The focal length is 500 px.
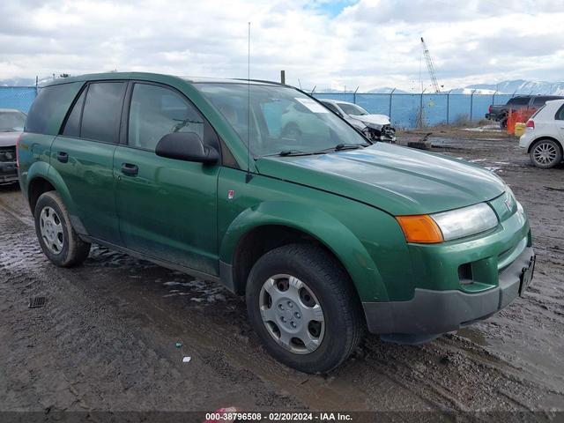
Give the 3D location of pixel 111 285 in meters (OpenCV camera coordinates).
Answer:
(-1.54, 0.67, 4.50)

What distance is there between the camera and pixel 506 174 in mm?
10992

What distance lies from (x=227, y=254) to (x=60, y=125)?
2449 mm

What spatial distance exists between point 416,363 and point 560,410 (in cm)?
82

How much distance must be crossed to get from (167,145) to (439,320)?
1.96 metres

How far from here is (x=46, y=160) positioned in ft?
15.3

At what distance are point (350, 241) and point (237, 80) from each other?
210 cm

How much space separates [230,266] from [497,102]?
38160mm

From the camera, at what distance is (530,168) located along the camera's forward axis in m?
11.8

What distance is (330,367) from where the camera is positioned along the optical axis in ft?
9.59

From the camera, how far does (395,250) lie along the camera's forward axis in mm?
2592

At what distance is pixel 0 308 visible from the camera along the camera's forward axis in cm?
407

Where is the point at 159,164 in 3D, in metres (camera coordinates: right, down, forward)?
(-0.90, -0.35, 3.64)

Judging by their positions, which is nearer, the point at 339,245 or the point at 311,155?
the point at 339,245

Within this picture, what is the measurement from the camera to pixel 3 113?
10.3m

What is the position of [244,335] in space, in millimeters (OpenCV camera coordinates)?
(-267, 883, 3551)

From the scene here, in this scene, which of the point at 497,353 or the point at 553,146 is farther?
the point at 553,146

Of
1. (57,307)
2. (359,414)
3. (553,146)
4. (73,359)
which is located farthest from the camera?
(553,146)

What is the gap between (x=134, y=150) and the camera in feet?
12.7

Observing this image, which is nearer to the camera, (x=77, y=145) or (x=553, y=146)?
(x=77, y=145)

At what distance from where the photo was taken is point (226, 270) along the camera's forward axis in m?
3.34

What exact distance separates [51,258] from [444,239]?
397 centimetres

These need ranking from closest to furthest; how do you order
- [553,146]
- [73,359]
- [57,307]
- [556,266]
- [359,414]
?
[359,414], [73,359], [57,307], [556,266], [553,146]
